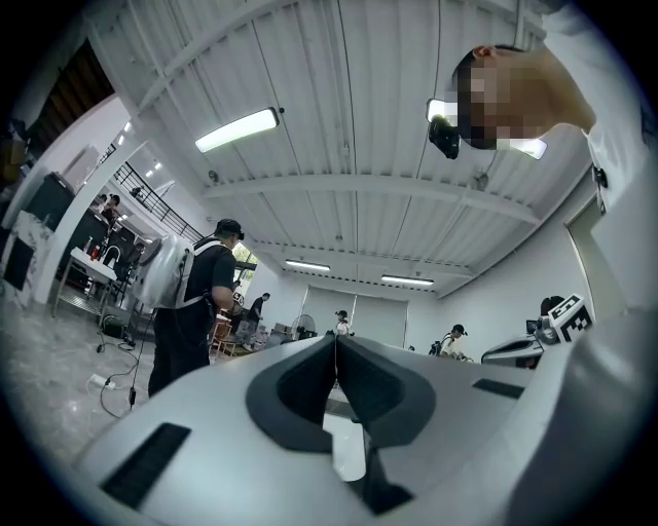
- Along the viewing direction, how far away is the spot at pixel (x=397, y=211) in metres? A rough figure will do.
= 2.1
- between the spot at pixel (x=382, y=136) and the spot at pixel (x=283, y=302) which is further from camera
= spot at pixel (x=283, y=302)
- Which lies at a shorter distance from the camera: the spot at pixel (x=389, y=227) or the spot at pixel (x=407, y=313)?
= spot at pixel (x=389, y=227)
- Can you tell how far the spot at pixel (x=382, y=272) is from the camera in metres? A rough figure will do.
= 3.9
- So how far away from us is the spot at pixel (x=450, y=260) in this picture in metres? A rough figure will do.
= 2.7
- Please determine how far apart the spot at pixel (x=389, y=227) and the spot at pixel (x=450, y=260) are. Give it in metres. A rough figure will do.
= 1.6
